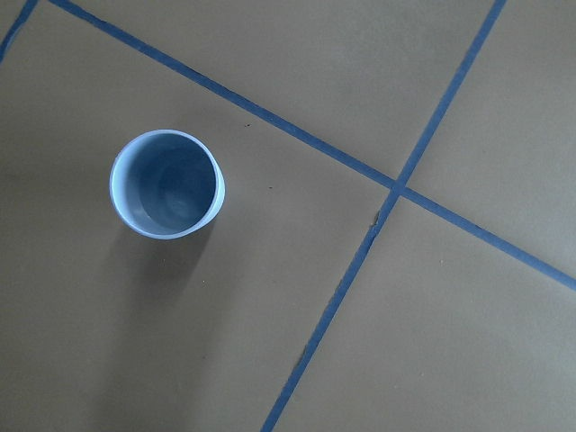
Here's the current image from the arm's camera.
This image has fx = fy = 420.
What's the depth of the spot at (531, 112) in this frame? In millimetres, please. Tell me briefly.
The spot at (531, 112) is at a depth of 412 mm.

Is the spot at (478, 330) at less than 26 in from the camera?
yep

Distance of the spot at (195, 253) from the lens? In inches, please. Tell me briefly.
The camera is separated from the spot at (195, 253) by 15.9 in.

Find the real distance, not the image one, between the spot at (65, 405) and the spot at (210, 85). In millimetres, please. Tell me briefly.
The straight-line distance between the spot at (65, 405) and the spot at (210, 85) is 338 mm.

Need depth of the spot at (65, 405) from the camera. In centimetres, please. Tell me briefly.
The spot at (65, 405) lies at roughly 39.7 cm from the camera.

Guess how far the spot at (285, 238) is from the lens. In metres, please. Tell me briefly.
From where the picture was taken, the spot at (285, 238) is about 0.405 m away.

